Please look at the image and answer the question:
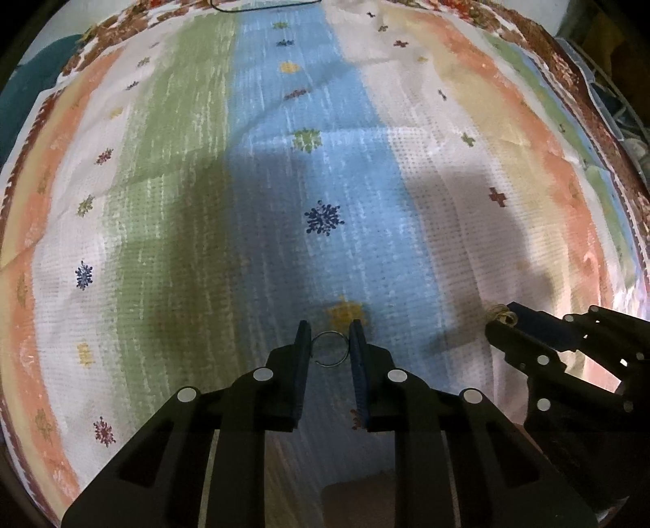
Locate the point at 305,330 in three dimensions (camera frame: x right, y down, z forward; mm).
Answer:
(-11, 29, 113)

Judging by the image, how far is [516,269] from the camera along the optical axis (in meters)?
0.15

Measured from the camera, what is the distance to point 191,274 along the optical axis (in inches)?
5.09

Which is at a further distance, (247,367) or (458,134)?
(458,134)

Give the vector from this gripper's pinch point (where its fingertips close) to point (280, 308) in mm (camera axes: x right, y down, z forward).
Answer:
(-26, -13, 1)

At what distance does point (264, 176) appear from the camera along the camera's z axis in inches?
5.77

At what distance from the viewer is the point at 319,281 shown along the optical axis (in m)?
0.14

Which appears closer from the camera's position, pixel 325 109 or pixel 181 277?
pixel 181 277

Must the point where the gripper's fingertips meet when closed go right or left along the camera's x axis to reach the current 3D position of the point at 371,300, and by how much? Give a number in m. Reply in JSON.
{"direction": "right", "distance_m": 0.024}

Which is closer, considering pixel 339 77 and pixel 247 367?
pixel 247 367

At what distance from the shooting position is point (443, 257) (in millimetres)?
145

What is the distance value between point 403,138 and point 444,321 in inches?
5.18

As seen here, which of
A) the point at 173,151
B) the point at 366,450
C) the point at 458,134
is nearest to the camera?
the point at 366,450

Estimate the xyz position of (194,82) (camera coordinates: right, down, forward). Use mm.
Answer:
(-130, -179, 165)

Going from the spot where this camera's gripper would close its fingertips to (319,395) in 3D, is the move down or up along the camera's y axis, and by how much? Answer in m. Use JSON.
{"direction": "down", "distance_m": 0.033}

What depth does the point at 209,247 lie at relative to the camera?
134 millimetres

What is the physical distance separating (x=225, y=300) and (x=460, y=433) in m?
0.12

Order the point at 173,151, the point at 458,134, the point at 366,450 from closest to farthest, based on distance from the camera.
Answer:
the point at 366,450
the point at 173,151
the point at 458,134

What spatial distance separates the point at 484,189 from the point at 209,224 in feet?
0.65

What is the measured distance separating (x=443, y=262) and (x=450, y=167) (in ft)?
0.25

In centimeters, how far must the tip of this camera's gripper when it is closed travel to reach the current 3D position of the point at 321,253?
4.4

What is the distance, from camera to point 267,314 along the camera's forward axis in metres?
0.13

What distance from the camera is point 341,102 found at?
0.17 metres

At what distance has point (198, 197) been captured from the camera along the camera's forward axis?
140mm

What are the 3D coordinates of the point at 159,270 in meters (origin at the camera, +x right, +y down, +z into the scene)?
(-0.104, 0.001, 0.127)

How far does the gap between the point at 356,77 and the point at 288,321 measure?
20.8cm

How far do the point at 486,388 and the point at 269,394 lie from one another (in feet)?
0.47
